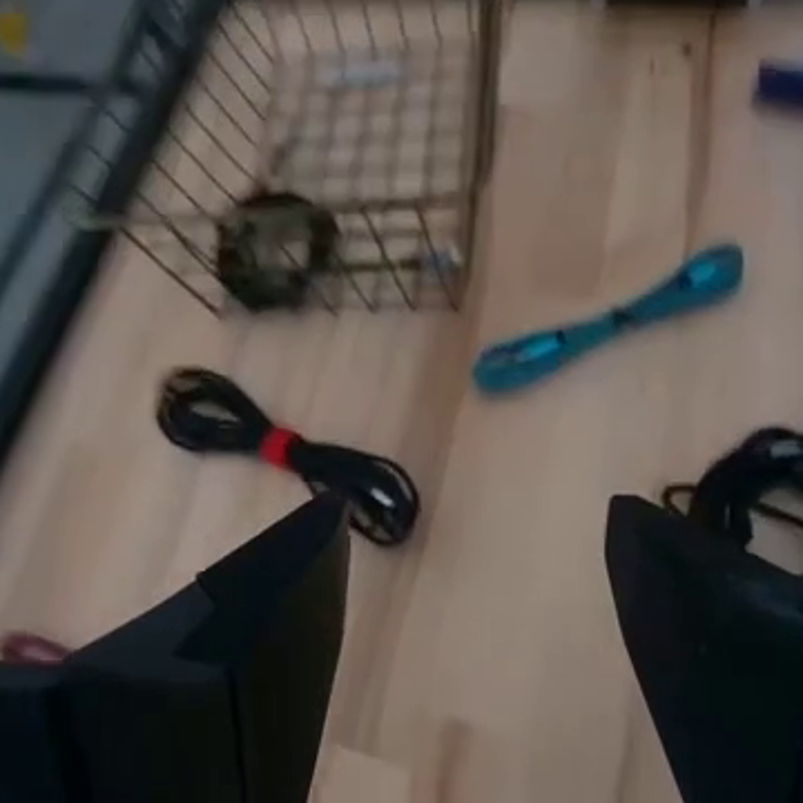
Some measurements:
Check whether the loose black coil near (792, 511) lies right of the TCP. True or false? true
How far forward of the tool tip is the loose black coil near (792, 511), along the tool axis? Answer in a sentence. In the pointing direction, the distance still to close between the jaws and the loose black coil near (792, 511) is 22.6 cm.
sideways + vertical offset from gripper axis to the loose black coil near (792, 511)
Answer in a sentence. In the gripper's own frame, pointing the fingers straight at the loose black coil near (792, 511) calls for a shift of 17.4 cm right and 11.7 cm down.
